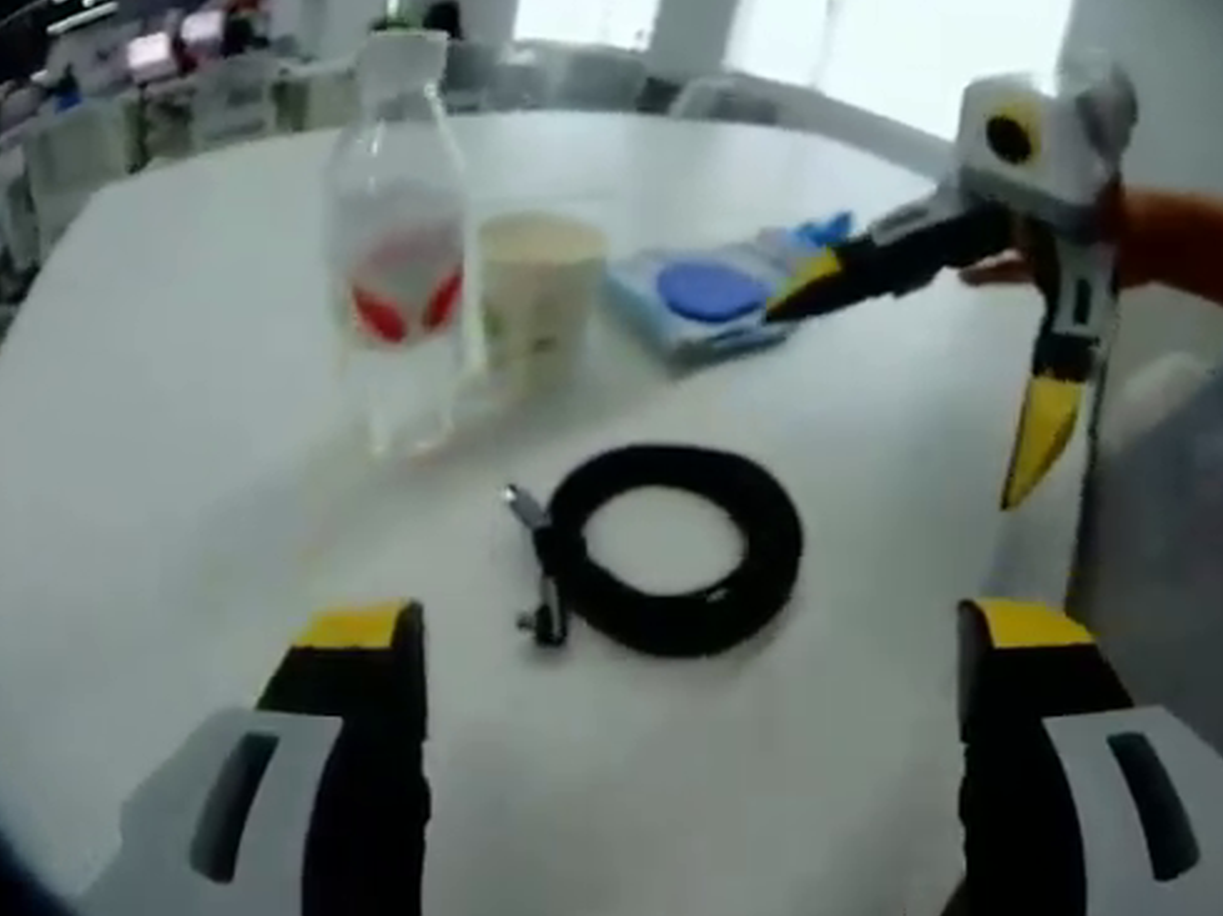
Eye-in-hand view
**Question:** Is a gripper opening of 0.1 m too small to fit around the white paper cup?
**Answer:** No

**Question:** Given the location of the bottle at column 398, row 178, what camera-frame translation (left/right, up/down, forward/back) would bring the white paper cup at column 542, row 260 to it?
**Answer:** Left 0.034 m, up 0.015 m and back 0.072 m

